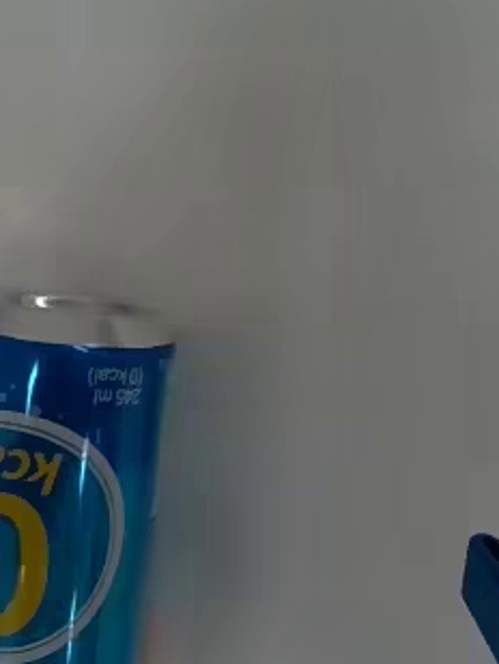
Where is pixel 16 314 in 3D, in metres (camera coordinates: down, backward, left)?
(-0.003, -0.162, 0.045)

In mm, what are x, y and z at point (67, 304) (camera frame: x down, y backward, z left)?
(-7, -208, 45)

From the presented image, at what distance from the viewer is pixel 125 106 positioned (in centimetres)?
20.3

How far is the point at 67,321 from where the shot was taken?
162 millimetres

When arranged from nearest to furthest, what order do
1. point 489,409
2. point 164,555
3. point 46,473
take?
point 46,473 < point 489,409 < point 164,555

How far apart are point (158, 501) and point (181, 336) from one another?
41 millimetres

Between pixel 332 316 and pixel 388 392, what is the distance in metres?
0.021

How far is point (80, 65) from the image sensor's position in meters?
0.205

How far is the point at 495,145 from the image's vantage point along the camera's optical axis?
0.598 feet

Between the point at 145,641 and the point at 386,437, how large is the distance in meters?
0.080

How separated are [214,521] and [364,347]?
0.055 metres

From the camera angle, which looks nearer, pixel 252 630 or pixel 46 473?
pixel 46 473

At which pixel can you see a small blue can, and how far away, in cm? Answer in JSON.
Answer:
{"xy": [29, 615], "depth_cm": 16.3}

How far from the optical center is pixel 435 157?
0.185 m

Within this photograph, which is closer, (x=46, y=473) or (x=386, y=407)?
(x=46, y=473)

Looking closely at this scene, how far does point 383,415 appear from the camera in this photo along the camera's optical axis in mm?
192

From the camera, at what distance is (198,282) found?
201 mm

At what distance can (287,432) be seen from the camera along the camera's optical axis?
198 mm
